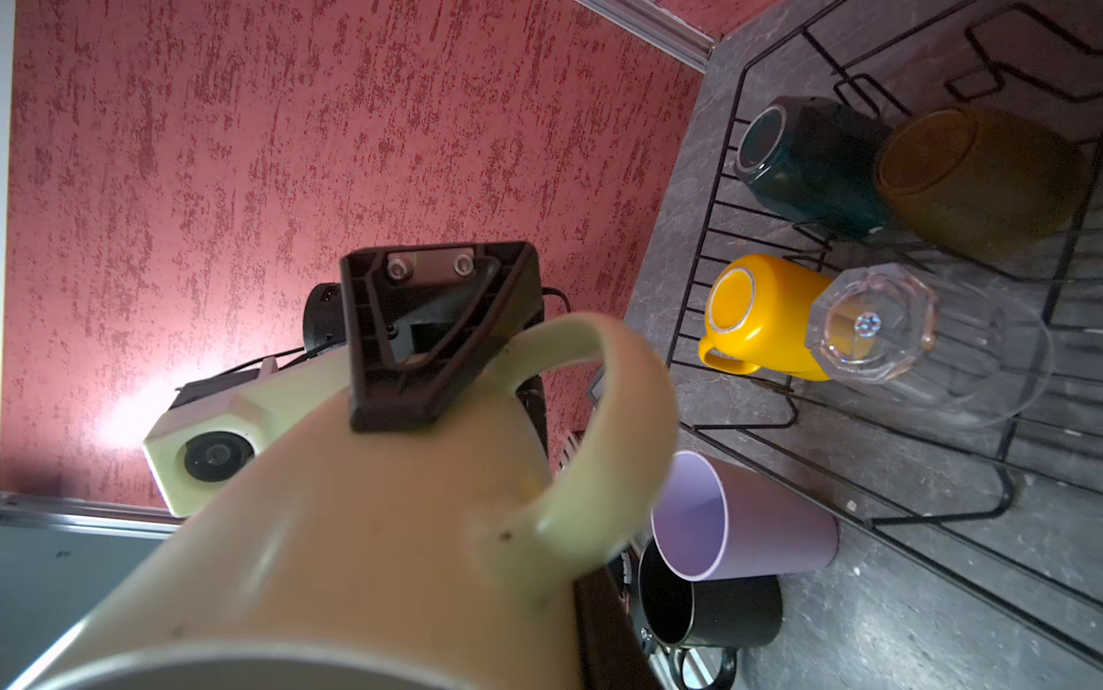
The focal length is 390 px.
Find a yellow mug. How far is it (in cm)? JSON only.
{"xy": [757, 317], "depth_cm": 28.4}
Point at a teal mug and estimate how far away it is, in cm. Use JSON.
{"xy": [805, 156], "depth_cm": 27.5}
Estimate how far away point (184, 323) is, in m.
0.628
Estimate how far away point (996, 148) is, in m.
0.201
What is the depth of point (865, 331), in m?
0.223
